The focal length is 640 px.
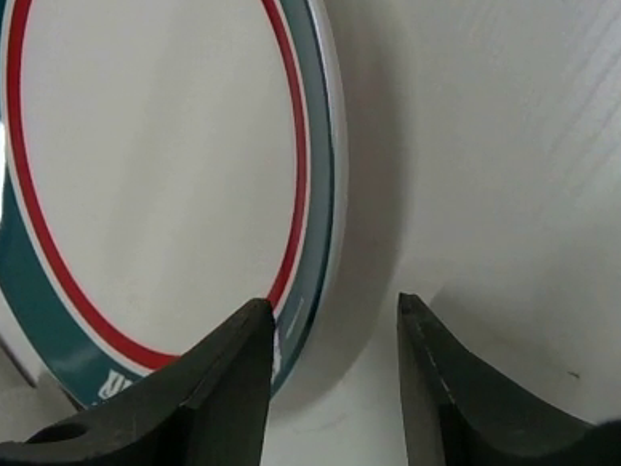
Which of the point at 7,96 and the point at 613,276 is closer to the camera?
the point at 613,276

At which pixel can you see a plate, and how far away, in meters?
(146, 112), 0.216 meters

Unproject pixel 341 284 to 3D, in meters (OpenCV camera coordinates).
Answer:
(0.009, 0.014, 0.174)

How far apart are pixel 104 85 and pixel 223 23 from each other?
65 millimetres

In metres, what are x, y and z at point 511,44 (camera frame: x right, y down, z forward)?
(0.043, -0.040, 0.132)

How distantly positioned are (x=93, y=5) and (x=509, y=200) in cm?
16.3

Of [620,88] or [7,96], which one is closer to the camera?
[620,88]

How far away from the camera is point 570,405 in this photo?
0.446ft

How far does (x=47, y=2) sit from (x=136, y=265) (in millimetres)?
101

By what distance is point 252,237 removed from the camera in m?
0.193

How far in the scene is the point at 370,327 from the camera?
0.171 meters

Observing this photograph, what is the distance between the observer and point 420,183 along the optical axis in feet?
0.500

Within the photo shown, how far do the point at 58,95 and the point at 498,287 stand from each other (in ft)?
0.610

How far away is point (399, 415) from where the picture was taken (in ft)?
0.558

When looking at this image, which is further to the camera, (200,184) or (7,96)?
(7,96)

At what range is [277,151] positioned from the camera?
0.180m

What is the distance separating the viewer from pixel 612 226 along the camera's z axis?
12.4 centimetres

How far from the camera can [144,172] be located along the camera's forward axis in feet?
0.728
